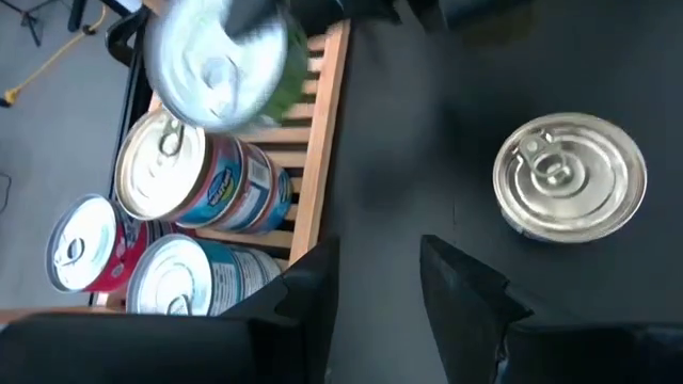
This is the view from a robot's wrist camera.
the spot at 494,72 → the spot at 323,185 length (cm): 18.3
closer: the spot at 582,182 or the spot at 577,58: spot at 582,182
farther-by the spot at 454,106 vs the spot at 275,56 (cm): 14.4
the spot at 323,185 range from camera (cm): 32.8
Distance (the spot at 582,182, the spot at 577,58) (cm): 13.3
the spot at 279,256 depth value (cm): 33.0
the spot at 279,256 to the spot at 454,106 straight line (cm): 21.3
